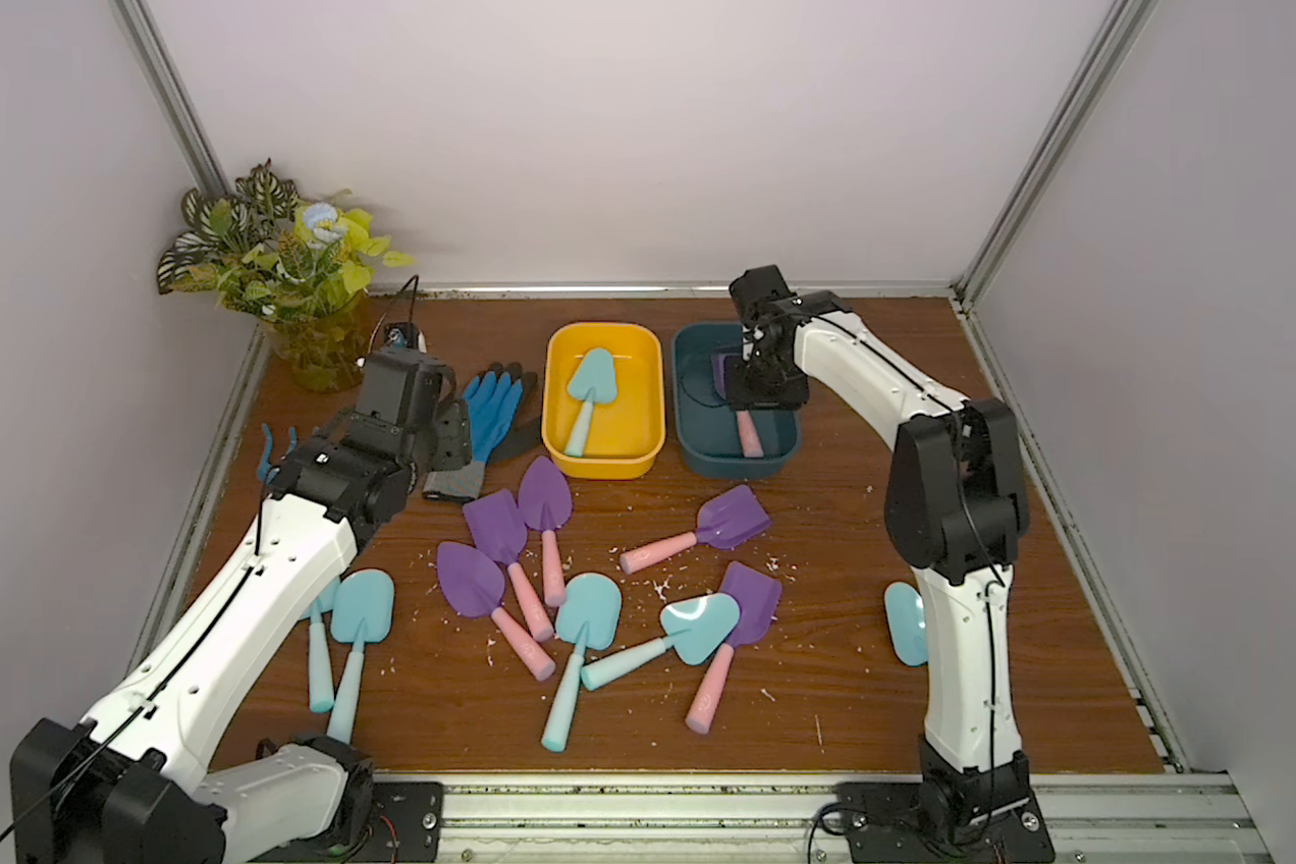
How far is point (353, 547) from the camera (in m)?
0.535
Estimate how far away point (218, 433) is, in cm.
112.7
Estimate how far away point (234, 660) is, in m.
0.443
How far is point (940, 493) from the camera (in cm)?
57.7
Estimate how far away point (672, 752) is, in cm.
79.4
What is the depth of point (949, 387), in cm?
62.2
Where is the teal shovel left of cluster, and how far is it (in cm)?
(595, 379), 110.5 cm
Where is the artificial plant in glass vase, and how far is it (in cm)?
(305, 265), 99.7 cm
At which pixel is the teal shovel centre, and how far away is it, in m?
(585, 621), 0.881 m
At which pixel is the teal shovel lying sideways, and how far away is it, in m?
(695, 626), 0.876 m
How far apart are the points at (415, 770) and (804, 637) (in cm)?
46.1
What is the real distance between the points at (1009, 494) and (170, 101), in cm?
104.9
